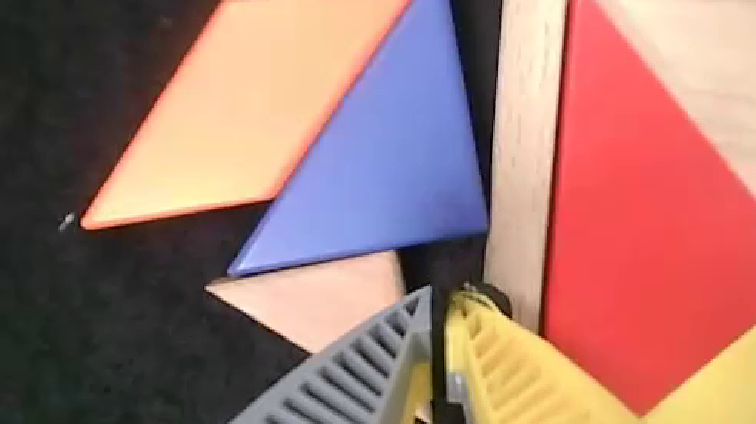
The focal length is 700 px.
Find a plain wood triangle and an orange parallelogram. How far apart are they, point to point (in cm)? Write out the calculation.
Plain wood triangle: at (315, 300), depth ~ 12.3 cm
Orange parallelogram: at (254, 89), depth ~ 11.6 cm
Difference across the image ~ 3.7 cm
Depth difference = 12.3 - 11.6 = 0.7 cm
Distance = sqrt(difference across the image**2 + depth difference**2) = sqrt(3.7**2 + 0.7**2) = 3.8 cm
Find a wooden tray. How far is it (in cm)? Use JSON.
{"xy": [530, 74], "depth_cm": 12.2}
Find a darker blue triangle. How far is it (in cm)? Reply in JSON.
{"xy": [384, 159], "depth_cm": 11.8}
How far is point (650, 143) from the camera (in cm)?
12.6
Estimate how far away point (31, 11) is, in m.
0.12
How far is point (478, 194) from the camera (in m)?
0.12
